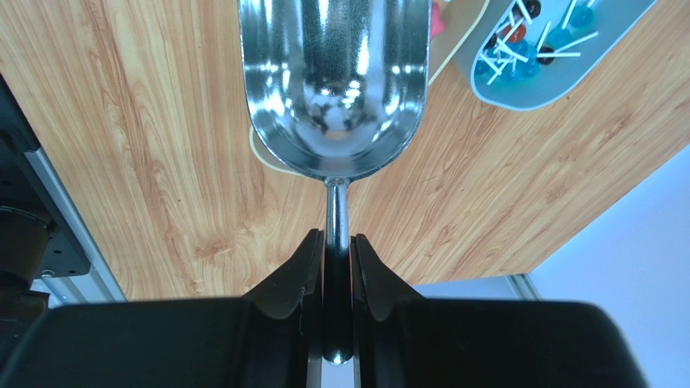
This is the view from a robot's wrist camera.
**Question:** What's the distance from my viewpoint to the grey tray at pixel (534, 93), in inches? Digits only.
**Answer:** 11.0

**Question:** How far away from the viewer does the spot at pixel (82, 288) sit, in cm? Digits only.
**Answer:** 41.4

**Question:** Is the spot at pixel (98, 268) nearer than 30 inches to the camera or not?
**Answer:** yes

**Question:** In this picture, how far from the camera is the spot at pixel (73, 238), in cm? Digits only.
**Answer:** 34.6

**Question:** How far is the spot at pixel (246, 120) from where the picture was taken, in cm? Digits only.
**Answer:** 28.2

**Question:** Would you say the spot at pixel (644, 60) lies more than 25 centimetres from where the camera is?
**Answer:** yes

